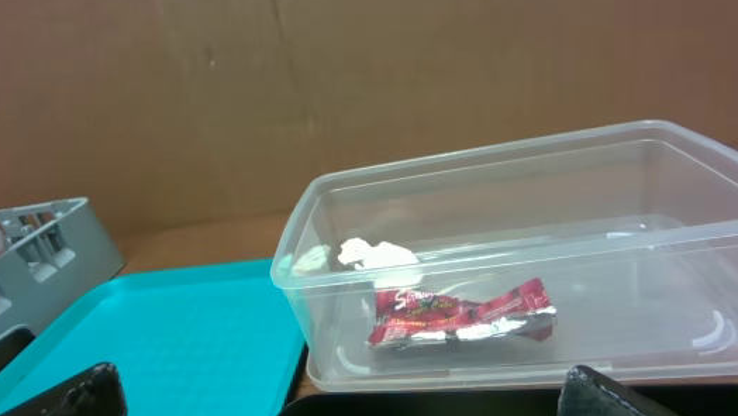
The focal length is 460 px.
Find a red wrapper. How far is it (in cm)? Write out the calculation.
Position in the image: (423, 319)
Endpoints: (377, 316), (552, 308)
Size in the image = sqrt((552 - 377)**2 + (316 - 308)**2) = 175 px
Real size ~ 11.4 cm
Depth = focal length * real size / size in the image = 460 * 11.4 / 175 = 30.0 cm
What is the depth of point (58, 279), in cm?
52.5
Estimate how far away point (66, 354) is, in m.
0.459
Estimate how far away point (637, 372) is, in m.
0.289
